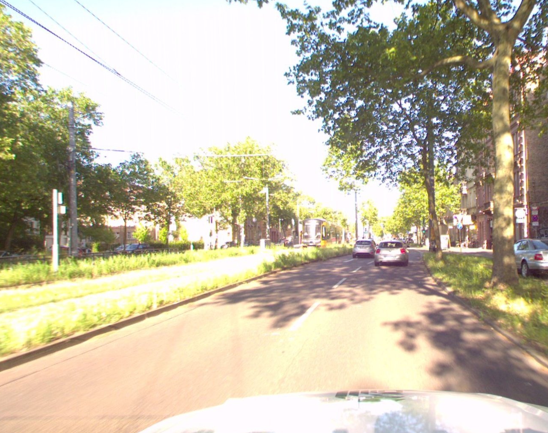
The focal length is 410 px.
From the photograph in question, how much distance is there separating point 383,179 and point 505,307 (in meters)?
19.3

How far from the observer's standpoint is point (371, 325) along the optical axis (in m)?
6.89

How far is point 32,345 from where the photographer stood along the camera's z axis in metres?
6.45

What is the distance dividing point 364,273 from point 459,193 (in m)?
50.5

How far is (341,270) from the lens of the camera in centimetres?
1908

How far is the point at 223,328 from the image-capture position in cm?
735

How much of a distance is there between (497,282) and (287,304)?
508 centimetres

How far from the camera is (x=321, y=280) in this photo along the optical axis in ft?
48.9

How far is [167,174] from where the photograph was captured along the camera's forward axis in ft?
178

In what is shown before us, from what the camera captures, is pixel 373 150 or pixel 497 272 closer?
pixel 497 272

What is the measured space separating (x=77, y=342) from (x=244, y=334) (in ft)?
7.74

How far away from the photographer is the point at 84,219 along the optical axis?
38590 millimetres

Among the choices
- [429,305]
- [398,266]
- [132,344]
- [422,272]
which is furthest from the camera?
[398,266]

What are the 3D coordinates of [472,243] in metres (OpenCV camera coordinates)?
(26.22, 3.56, 50.29)

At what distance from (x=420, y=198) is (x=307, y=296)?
46221 mm

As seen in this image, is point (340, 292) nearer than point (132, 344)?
No

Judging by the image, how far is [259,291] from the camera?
40.1 feet

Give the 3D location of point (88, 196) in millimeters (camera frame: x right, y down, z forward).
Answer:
(-15044, -1524, 39480)

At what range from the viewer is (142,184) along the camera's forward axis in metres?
43.3

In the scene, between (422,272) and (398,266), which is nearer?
(422,272)

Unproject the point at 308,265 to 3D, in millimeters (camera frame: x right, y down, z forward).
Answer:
(2059, 2690, 23119)

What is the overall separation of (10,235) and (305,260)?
35.0 m

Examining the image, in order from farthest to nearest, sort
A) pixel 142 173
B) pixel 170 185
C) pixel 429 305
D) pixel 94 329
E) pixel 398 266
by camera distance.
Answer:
pixel 170 185 > pixel 142 173 > pixel 398 266 > pixel 429 305 > pixel 94 329
